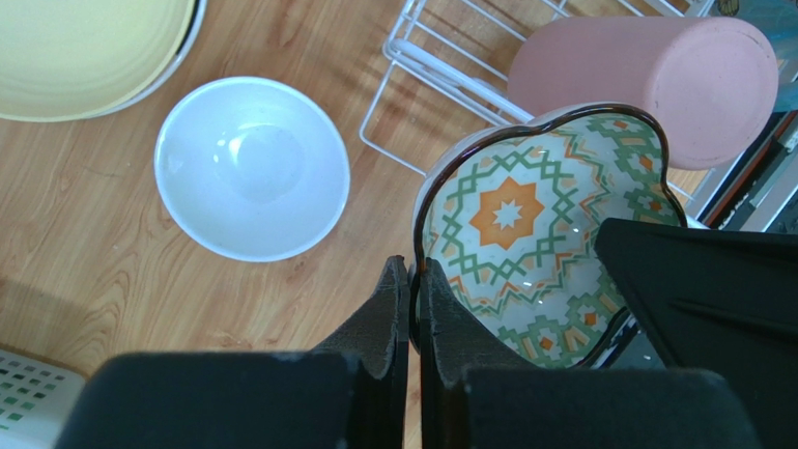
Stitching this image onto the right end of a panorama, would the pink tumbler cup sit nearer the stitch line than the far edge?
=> no
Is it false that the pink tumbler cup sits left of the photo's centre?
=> yes
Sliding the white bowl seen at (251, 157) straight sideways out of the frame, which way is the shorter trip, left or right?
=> left
